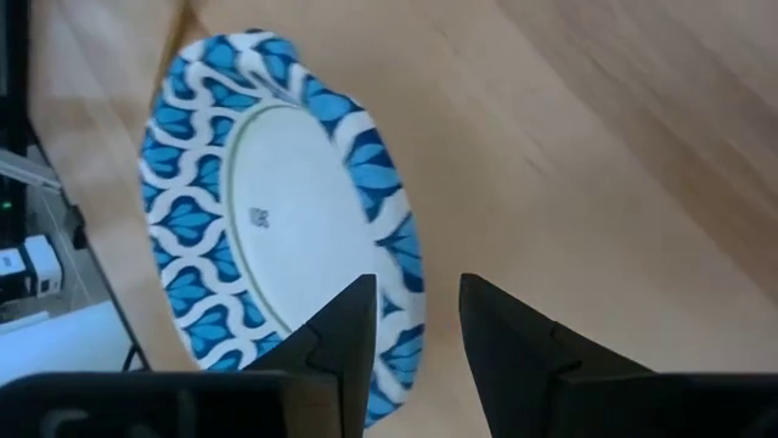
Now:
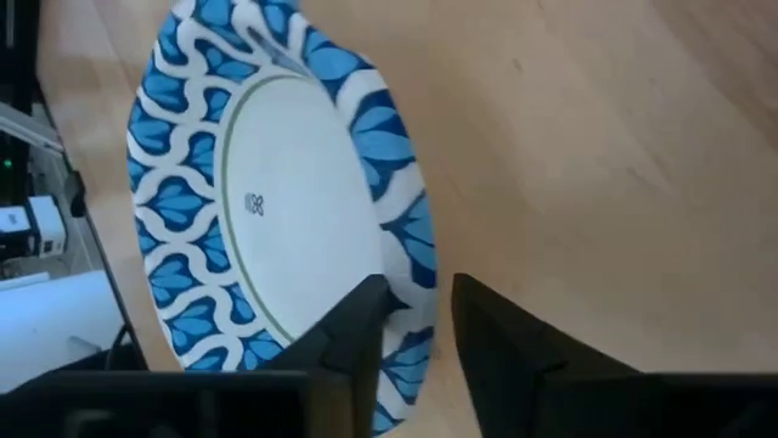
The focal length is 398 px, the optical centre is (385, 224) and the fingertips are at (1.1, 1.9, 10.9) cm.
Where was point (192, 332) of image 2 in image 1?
[209, 337]
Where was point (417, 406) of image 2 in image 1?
[413, 391]
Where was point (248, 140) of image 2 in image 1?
[251, 162]
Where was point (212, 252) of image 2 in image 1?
[222, 263]
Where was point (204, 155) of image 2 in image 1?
[211, 175]
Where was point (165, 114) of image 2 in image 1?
[175, 141]
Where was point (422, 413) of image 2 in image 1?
[418, 396]
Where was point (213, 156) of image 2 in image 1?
[219, 176]
